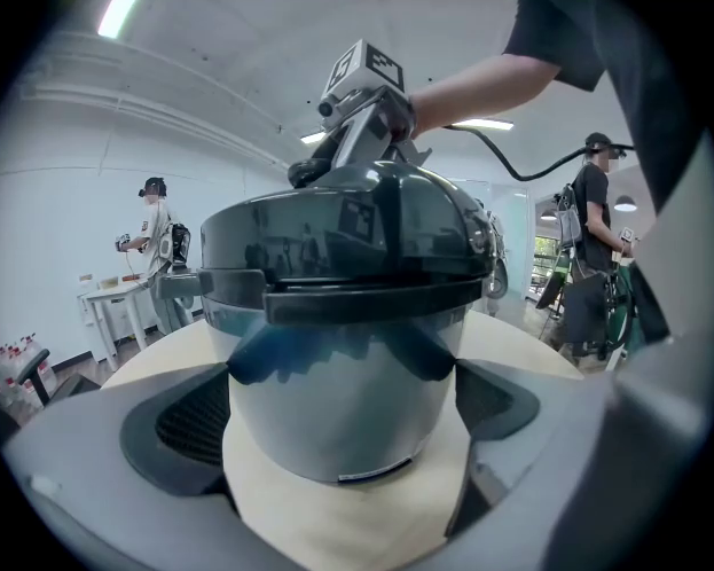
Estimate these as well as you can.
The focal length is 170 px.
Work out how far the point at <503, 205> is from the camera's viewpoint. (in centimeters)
276 cm

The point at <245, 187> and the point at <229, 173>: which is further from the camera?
The point at <245, 187>

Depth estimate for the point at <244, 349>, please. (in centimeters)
6 cm

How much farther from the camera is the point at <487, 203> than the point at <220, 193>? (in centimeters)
59 cm

